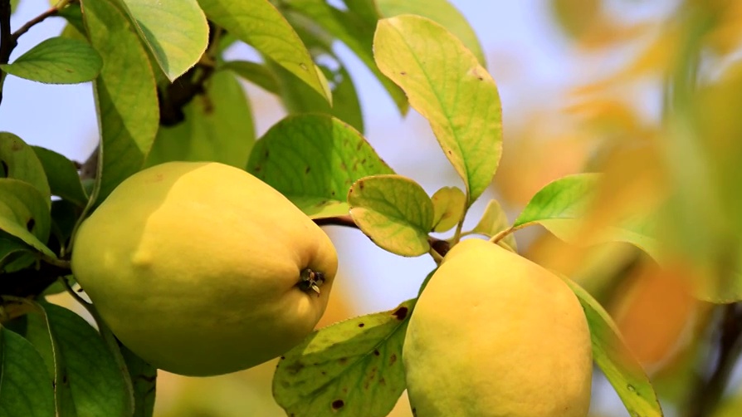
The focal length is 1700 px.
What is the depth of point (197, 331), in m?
0.573
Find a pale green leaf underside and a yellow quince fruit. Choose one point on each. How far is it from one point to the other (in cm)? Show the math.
Pale green leaf underside: pixel (446, 94), depth ≈ 61.1 cm
Yellow quince fruit: pixel (496, 375), depth ≈ 54.4 cm
Difference in the image plane ≈ 9.9 cm
Depth difference = 61.1 - 54.4 = 6.7 cm
Straight-line distance = √(difference in the image plane² + depth difference²) = √(9.9² + 6.7²) = 12.0 cm
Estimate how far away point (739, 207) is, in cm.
35.3
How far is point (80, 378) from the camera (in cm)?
61.7
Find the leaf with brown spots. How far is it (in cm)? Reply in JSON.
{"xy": [344, 375], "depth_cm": 63.8}
